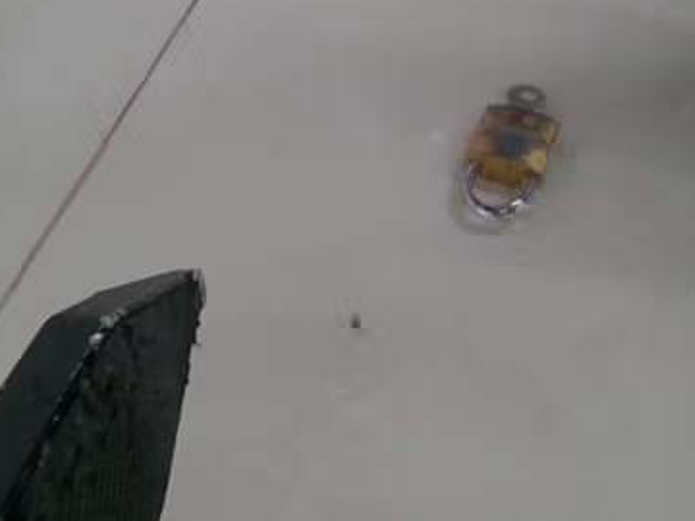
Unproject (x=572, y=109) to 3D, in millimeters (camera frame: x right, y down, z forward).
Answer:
(71, -48, 235)

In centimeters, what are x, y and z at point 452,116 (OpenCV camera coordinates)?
(3.3, -4.5, 23.5)

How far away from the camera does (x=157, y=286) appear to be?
9.0cm

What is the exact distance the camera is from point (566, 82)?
242 millimetres

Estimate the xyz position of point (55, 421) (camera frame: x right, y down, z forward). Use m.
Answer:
(-0.024, 0.013, 0.065)

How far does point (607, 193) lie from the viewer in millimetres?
214

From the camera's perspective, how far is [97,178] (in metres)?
0.231

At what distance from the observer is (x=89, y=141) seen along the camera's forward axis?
0.786ft

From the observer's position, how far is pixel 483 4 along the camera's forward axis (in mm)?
269

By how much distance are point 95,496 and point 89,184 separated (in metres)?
0.173

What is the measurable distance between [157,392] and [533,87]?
18.9cm

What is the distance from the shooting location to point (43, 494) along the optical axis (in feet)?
0.205

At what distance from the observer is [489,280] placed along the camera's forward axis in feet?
0.651

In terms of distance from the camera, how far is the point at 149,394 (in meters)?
0.083
